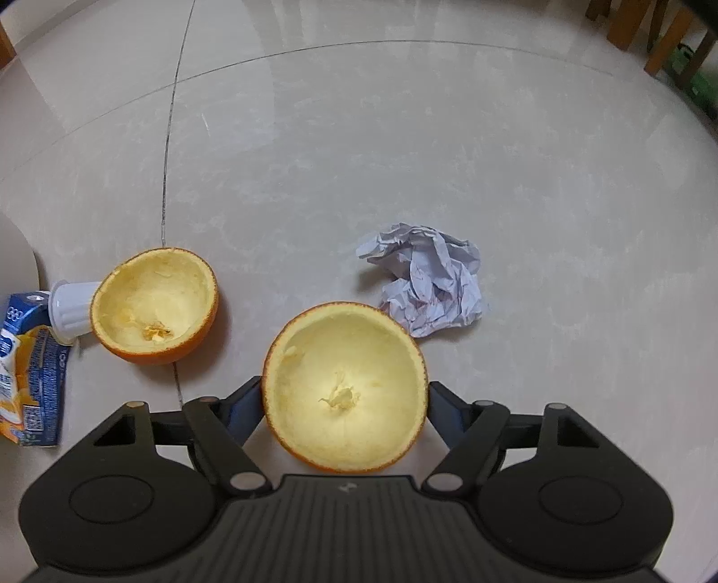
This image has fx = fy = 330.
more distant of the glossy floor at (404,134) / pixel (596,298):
glossy floor at (404,134)
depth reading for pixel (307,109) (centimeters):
26.7
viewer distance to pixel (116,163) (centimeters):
24.8
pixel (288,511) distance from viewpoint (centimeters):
5.0
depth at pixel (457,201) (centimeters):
23.6
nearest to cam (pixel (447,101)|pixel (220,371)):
pixel (220,371)
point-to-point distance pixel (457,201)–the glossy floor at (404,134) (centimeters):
8.3
